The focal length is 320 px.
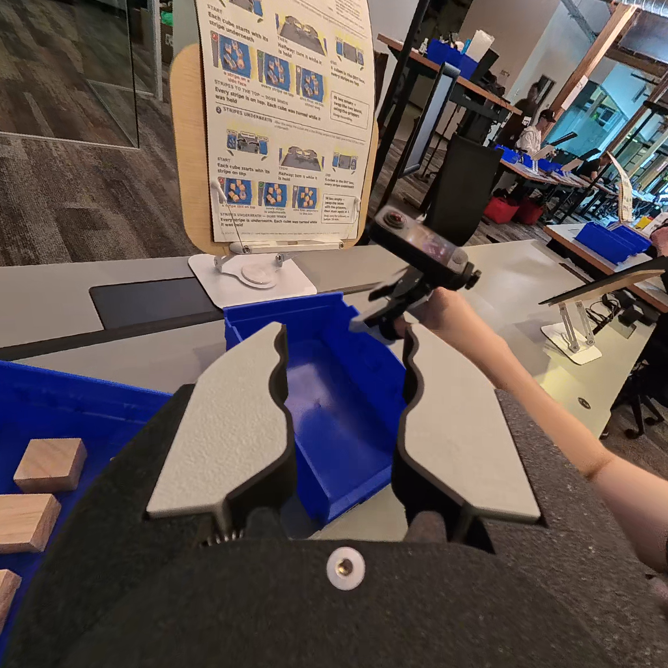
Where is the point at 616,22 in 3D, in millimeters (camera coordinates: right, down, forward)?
(3965, -4345, 4417)

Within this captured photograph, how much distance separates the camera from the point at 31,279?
0.492 meters

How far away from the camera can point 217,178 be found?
438 millimetres

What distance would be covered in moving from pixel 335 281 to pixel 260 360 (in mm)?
680

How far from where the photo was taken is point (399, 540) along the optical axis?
39.6 cm

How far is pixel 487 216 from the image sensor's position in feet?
15.052

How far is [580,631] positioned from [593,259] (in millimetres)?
2201

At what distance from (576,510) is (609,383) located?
121.7 cm

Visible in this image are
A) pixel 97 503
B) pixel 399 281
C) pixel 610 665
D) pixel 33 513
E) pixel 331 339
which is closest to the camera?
pixel 610 665

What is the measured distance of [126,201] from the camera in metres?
1.942

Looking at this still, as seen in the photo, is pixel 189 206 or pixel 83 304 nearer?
pixel 189 206

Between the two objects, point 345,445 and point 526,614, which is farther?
point 345,445

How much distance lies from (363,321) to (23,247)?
1.755 metres

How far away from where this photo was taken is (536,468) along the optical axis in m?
0.067

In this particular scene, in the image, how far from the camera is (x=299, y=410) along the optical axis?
0.484 metres

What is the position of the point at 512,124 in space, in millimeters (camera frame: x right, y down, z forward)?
(2443, -2821, 4300)

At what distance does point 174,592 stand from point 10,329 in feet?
1.792

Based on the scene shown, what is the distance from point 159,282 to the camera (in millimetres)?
574

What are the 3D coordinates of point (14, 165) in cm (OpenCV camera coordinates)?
(-170.8, -89.9, 183.9)

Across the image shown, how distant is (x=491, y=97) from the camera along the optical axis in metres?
2.346

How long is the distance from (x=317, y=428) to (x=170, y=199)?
2.175m

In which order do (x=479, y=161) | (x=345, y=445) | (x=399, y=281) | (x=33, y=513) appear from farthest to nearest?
(x=479, y=161)
(x=345, y=445)
(x=399, y=281)
(x=33, y=513)
